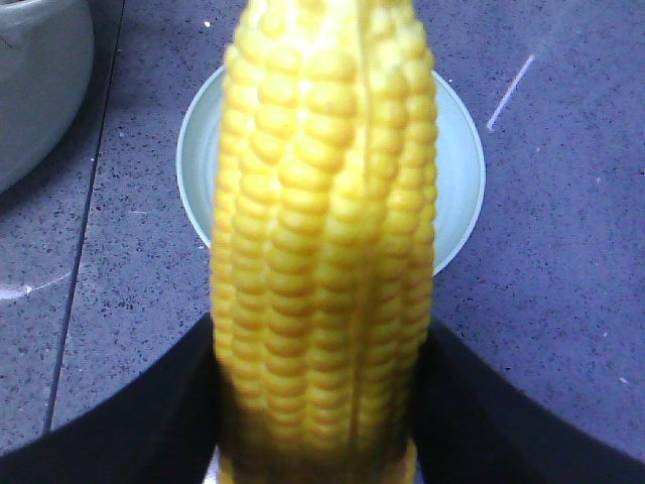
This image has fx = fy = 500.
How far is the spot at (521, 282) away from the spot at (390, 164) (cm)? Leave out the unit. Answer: 27.5
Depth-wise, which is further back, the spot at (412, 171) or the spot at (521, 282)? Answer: spot at (521, 282)
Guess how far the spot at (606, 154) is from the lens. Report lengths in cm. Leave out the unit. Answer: 36.7
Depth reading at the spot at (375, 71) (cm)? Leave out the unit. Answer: 8.1
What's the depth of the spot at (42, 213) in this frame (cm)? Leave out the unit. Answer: 31.4
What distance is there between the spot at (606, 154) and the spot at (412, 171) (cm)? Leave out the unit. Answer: 34.2
